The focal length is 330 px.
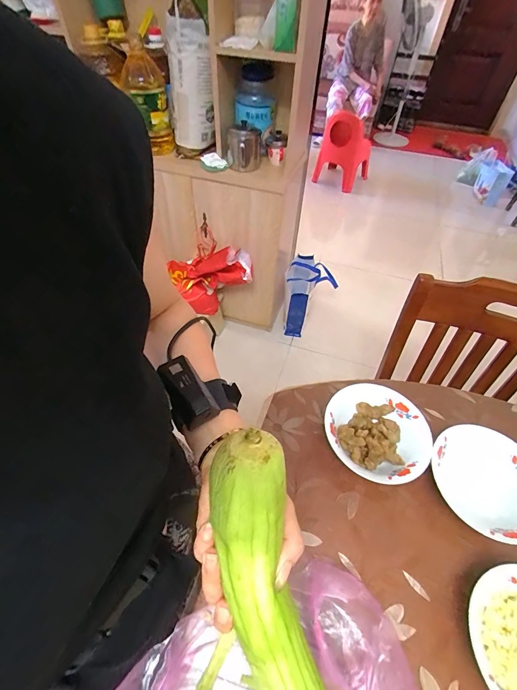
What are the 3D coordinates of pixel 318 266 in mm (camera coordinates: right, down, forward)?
(331, -429, 1788)

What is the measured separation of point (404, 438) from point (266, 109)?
125.8 cm

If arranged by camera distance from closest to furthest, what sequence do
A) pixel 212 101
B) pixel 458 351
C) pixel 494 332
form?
1. pixel 494 332
2. pixel 458 351
3. pixel 212 101

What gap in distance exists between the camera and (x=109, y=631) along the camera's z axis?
25.3 centimetres

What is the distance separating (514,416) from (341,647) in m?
0.505

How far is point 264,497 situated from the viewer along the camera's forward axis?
0.674ft

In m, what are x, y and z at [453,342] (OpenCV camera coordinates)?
(0.470, -0.007, 0.785)

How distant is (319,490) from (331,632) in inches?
6.94

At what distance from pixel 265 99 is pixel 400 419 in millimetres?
1252

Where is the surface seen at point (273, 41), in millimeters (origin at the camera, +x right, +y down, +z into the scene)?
(48, -952, 1022)

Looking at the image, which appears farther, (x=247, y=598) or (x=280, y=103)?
(x=280, y=103)

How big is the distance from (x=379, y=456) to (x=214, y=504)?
366 mm

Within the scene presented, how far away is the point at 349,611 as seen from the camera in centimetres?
42.6

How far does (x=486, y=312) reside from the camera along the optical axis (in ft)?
2.294

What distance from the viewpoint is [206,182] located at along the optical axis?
1304mm

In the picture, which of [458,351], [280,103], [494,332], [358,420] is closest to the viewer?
[358,420]

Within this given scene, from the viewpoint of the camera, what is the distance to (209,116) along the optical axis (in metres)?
1.197

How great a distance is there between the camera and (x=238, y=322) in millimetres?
1783

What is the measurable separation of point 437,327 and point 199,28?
3.700 ft

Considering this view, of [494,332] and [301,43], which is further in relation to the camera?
[301,43]

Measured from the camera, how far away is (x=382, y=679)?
354 millimetres

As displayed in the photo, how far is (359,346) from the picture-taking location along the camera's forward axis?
1.790 meters

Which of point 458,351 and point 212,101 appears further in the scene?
point 212,101
